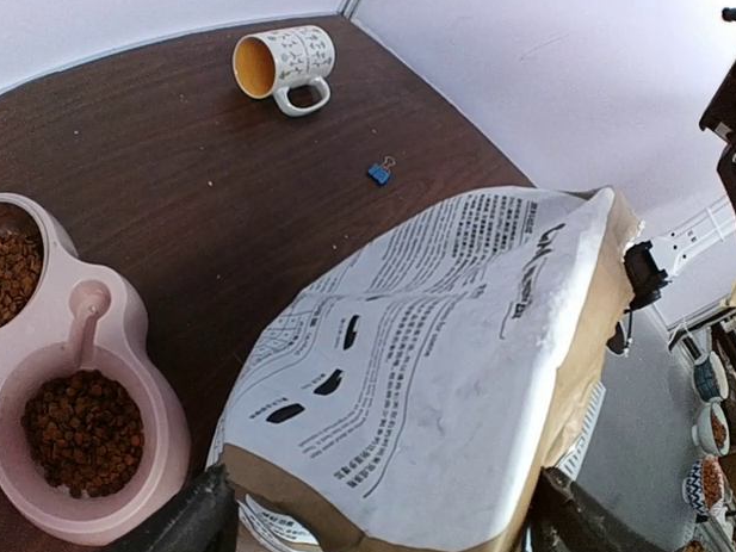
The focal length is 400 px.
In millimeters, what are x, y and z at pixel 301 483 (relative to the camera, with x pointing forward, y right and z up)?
(114, -21, -65)

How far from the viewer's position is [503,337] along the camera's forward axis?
118 millimetres

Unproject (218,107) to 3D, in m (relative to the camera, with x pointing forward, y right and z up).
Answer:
(0.458, -0.190, 0.214)

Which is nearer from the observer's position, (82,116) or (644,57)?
(82,116)

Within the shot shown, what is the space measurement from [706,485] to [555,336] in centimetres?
69.8

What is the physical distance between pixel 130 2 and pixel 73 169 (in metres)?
0.285

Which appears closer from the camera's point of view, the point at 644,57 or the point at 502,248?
the point at 502,248

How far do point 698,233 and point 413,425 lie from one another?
0.525m

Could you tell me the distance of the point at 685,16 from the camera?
0.417m

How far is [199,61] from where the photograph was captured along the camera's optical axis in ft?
1.601

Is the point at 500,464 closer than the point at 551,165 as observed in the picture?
Yes

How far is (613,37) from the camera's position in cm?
51.7

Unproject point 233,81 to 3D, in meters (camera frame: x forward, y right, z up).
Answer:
(0.495, -0.188, 0.270)

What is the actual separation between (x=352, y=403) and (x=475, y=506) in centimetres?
7.3

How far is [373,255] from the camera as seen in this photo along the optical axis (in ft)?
0.870

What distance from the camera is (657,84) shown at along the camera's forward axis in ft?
1.676

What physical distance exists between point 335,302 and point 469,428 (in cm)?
13.3

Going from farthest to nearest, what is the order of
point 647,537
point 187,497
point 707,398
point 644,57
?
point 707,398
point 644,57
point 647,537
point 187,497

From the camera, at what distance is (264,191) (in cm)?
42.4

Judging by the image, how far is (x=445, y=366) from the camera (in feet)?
0.421

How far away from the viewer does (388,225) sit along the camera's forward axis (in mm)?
477

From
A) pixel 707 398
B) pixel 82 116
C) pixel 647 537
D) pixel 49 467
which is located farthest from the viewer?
pixel 707 398

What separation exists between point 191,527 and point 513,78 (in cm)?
80.3
